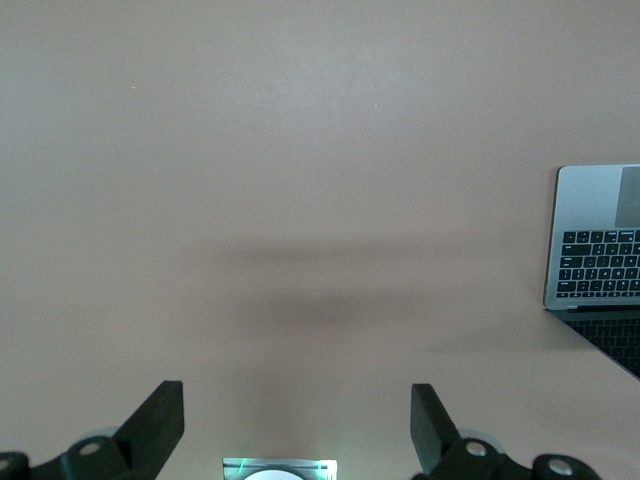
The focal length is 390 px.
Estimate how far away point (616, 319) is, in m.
0.540
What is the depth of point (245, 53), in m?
0.506
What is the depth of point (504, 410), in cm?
61.6
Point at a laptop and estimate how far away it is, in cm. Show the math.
Location: (592, 287)
Endpoints: (591, 165), (591, 342)
Size in the image = 342 - 165 = 177 px
Physical size ≈ 23.5 cm
Depth = focal length · physical size / size in the image = 390 · 23.5 / 177 = 51.8 cm
